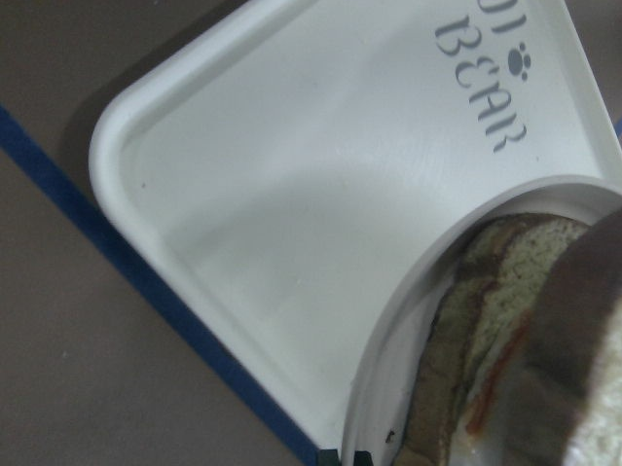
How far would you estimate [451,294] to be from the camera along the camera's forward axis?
16.7 centimetres

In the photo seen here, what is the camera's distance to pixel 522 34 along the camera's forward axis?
0.874ft

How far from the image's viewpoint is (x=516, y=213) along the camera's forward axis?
0.183 m

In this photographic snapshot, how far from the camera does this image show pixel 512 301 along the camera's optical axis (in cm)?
15.4

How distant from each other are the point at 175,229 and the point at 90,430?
88 mm

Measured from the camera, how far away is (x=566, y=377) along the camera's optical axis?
12.7cm

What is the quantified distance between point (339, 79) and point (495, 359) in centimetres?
14.1

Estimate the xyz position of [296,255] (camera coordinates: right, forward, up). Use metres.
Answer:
(-0.007, 0.213, -0.011)

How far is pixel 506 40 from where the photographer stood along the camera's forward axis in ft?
0.857

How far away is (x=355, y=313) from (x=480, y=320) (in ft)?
0.279

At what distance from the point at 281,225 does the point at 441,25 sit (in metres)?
0.138

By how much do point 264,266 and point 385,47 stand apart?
0.124 meters

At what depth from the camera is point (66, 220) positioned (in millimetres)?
171

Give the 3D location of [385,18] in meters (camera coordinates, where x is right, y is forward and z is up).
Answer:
(0.037, 0.224, 0.106)

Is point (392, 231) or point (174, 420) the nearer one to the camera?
point (174, 420)

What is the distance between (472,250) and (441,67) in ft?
0.394

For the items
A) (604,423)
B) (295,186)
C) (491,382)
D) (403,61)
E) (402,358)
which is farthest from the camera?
(403,61)

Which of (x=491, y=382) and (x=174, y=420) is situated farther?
(x=174, y=420)

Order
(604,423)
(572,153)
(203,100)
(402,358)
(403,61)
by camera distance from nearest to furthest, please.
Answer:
(604,423)
(402,358)
(203,100)
(403,61)
(572,153)

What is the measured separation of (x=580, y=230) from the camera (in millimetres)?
177

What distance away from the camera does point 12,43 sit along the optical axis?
158 mm

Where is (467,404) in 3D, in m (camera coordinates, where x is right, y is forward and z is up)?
(0.052, 0.149, -0.057)
